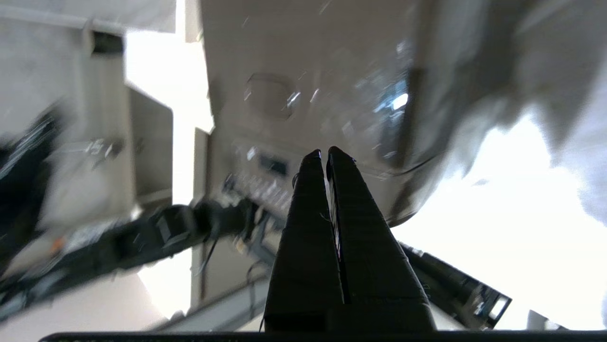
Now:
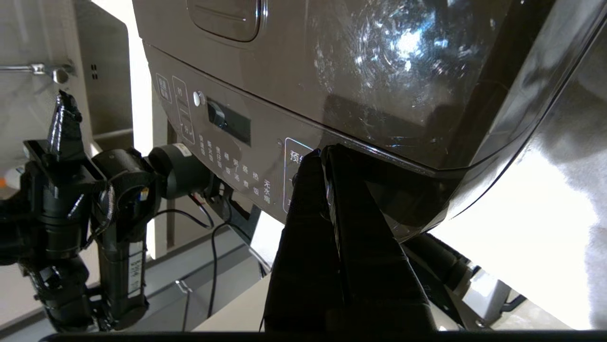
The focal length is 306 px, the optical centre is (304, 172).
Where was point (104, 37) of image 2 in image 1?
[150, 117]
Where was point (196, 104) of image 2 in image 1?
[250, 155]
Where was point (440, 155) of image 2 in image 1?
[392, 163]
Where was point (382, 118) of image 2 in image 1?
[362, 147]
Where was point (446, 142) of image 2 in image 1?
[393, 155]
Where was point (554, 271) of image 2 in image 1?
[526, 266]
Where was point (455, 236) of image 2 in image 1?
[449, 248]
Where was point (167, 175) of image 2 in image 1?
[212, 221]
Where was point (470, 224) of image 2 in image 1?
[458, 236]
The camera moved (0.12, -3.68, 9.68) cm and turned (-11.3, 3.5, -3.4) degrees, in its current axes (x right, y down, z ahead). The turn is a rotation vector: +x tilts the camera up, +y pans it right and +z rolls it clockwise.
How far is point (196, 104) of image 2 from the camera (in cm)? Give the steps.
Match in image 1: (250, 155)
Lens distortion: small
With the camera's turn undone = (250, 155) rotated by (11.3, -3.5, 3.4) degrees = (231, 88)
Shift in x = 231 - 196 = 35 px
Pixels from centre = 231 - 304 = -73 px
Depth = (focal length * move right - pixels from centre * move ahead) / shift = (306 * 0.12 - (-73) * 9.68) / 35 = (36.72 - (-706.64)) / 35 = 743.36 / 35 = 21.2 cm
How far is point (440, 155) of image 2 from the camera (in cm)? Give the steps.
Match in image 1: (392, 163)
Lens distortion: small
With the camera's turn undone = (392, 163) rotated by (11.3, -3.5, 3.4) degrees = (376, 107)
Shift in x = 376 - 440 = -64 px
Pixels from centre = 376 - 304 = 72 px
Depth = (focal length * move right - pixels from centre * move ahead) / shift = (306 * 0.12 - 72 * 9.68) / (-64) = (36.72 - 696.96) / (-64) = -660.24 / (-64) = 10.3 cm
